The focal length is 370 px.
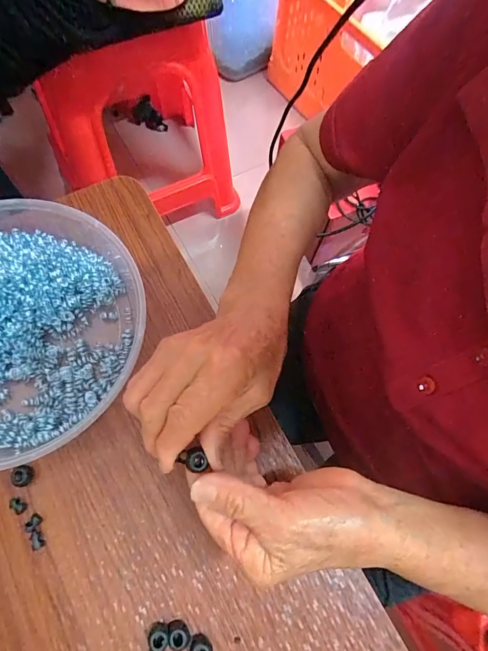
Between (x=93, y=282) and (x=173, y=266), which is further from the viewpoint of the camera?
(x=173, y=266)

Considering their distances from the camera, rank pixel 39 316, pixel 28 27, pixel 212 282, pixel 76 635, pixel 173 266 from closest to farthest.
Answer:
pixel 76 635 < pixel 39 316 < pixel 173 266 < pixel 28 27 < pixel 212 282

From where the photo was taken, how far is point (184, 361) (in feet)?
0.71

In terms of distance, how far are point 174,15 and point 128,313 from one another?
0.53 meters

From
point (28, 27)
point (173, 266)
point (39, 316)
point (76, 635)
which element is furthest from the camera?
point (28, 27)

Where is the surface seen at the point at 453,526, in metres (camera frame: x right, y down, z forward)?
(0.133, 0.128, 0.238)

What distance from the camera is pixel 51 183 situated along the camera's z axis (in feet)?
4.36

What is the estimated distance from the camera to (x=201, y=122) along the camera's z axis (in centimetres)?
87.2

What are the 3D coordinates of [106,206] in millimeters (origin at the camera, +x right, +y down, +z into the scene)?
(-141, -122, 382)

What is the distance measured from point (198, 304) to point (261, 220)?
9.6 centimetres

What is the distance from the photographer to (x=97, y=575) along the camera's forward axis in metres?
0.27

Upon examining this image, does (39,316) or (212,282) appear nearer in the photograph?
(39,316)

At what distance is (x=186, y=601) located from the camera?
0.883ft

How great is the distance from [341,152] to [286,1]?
1280 mm

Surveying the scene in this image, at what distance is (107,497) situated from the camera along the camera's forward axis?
0.29 metres

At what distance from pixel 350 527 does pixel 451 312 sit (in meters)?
0.16

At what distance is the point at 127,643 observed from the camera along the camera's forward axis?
25.7 cm

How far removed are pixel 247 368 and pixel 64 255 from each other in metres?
0.22

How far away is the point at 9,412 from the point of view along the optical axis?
11.74 inches

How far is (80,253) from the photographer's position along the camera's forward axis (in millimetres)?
345

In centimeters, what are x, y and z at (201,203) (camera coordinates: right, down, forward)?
(-11.7, -33.2, 102.4)

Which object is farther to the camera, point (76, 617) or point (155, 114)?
point (155, 114)

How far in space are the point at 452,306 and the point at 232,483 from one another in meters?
0.19
